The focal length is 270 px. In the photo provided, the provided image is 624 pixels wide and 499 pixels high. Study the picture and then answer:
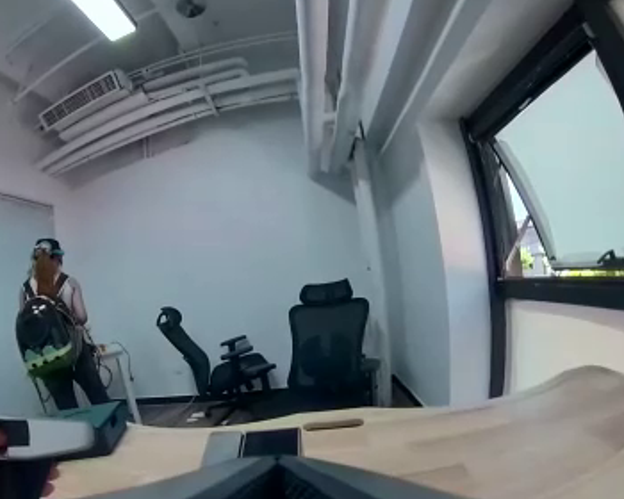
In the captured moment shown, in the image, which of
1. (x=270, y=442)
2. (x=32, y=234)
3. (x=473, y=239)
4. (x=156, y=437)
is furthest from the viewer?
(x=32, y=234)

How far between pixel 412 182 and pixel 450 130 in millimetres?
335

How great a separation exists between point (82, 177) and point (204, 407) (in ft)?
9.069

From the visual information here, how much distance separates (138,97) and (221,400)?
2.661m

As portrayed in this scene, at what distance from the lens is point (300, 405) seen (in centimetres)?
117.3

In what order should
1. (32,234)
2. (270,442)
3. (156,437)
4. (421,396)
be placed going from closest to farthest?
1. (270,442)
2. (156,437)
3. (421,396)
4. (32,234)

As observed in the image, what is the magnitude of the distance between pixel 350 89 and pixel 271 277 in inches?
57.94

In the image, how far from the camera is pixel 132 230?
2298 millimetres

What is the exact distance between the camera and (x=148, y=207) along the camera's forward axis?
233.4cm

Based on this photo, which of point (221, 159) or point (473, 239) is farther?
point (221, 159)

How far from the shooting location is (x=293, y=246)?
7.499ft

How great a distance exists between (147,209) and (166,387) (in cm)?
173.8

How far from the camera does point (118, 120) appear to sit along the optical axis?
197.5 cm

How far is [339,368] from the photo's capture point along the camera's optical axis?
4.443 feet

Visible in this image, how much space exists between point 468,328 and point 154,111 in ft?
8.757

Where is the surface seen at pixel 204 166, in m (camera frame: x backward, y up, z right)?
(-2.397, 0.794, -0.957)

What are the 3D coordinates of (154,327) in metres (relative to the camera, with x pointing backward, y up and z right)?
(-2.164, -0.665, -1.470)

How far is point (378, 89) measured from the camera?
1.434 meters

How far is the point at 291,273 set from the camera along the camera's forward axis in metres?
2.252

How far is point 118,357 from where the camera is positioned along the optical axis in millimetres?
1697

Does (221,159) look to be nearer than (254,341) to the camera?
No

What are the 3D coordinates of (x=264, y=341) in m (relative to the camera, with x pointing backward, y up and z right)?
(-2.163, -0.772, -0.398)

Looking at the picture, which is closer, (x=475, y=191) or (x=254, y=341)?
(x=475, y=191)
